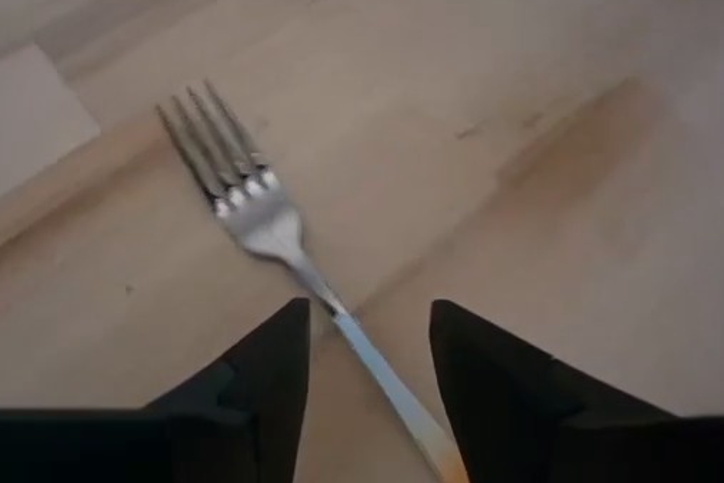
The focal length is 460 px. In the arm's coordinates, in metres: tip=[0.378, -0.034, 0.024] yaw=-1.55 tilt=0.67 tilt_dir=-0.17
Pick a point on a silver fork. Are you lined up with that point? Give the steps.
Silver fork: at (237, 182)
Where the gripper would land if lowered vertically: (351, 338)
Gap right in the image ≈ -0.038 m
Gap up in the image ≈ 0.049 m
Image right, in the arm's axes = (cos(yaw), sin(yaw)) = (cos(-1.55), sin(-1.55)) = (0.021, -1.000)
Image up, in the arm's axes = (-sin(yaw), cos(yaw)) = (1.000, 0.021)
Move = gap right × image right + gap up × image up = -0.038 × (0.021, -1.000) + 0.049 × (1.000, 0.021) = (0.048, 0.039) m
Goal = tip + move = (0.378, -0.034) + (0.048, 0.039) = (0.426, 0.005) m
Length of the move = √(0.048² + 0.039²) = 0.062 m
Lined up (within 0.02 m)? 0.062 ≥ 0.02, so no
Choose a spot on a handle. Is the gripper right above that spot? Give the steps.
Handle: at (434, 440)
Where the gripper would land if lowered vertically: (351, 338)
Gap right in the image ≈ 0.024 m
Gap up in the image ≈ -0.030 m
Image right, in the arm's axes = (cos(yaw), sin(yaw)) = (cos(-1.55), sin(-1.55)) = (0.021, -1.000)
Image up, in the arm's axes = (-sin(yaw), cos(yaw)) = (1.000, 0.021)
Move = gap right × image right + gap up × image up = 0.024 × (0.021, -1.000) + (-0.030) × (1.000, 0.021) = (-0.029, -0.025) m
Goal = tip + move = (0.378, -0.034) + (-0.029, -0.025) = (0.349, -0.059) m
Length of the move = √((-0.029)² + (-0.025)²) = 0.038 m
Lined up (within 0.02 m)? 0.038 ≥ 0.02, so no
